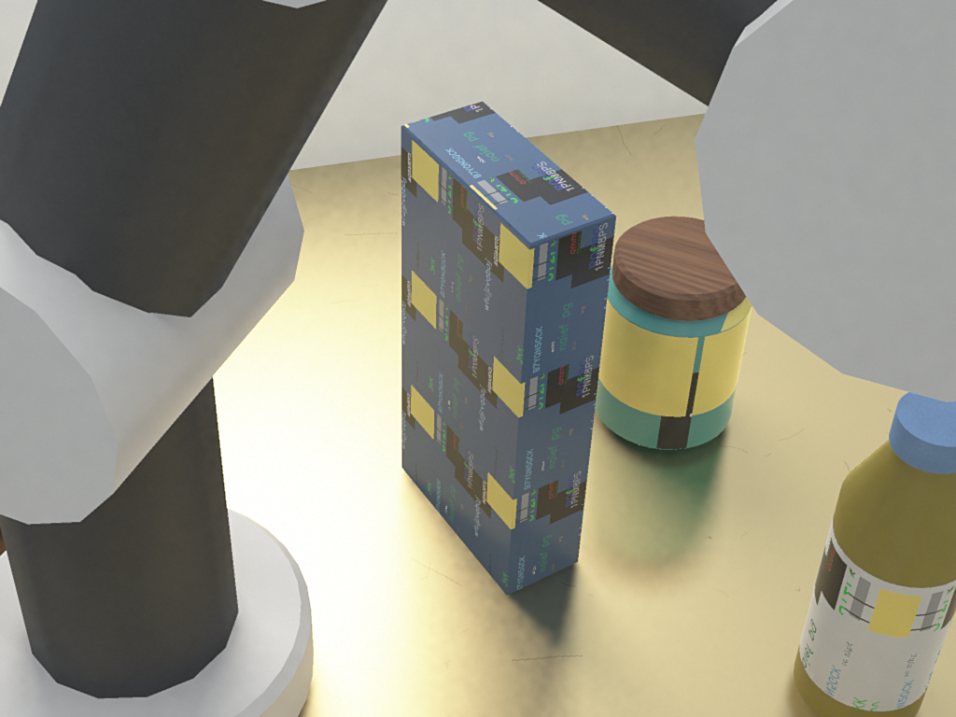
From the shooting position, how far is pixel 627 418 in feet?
2.34

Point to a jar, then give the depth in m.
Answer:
(670, 336), 0.673 m

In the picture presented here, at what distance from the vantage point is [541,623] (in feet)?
2.11

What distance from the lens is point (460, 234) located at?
0.58m

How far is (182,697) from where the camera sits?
566 millimetres

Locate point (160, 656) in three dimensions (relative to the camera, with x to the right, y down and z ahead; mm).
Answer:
(-116, 108, 556)

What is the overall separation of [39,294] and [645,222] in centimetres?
34.9

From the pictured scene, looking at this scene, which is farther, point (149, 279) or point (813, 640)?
point (813, 640)

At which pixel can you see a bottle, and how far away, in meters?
[886, 573], 0.548 meters

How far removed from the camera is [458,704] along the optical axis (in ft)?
2.00

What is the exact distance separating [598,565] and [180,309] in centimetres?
27.9

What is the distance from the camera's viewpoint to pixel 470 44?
87.6 centimetres

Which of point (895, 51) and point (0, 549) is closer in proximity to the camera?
point (895, 51)

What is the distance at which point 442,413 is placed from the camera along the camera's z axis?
2.125ft

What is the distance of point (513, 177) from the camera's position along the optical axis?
0.56m

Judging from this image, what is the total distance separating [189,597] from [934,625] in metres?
0.27

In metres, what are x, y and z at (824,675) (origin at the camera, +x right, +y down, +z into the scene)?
(0.136, 0.124, 0.598)

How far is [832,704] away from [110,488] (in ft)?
1.01
